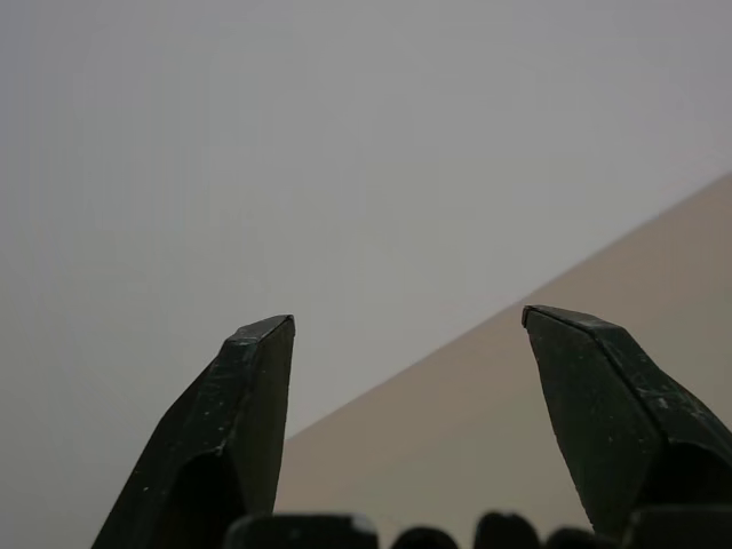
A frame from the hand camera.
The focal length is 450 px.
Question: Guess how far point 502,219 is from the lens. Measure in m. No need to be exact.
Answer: 0.62 metres or so.

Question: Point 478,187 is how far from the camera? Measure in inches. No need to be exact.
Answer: Approximately 24 inches.

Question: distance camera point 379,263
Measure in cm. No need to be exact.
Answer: About 63 centimetres from the camera.

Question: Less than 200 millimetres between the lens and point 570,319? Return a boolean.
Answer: True

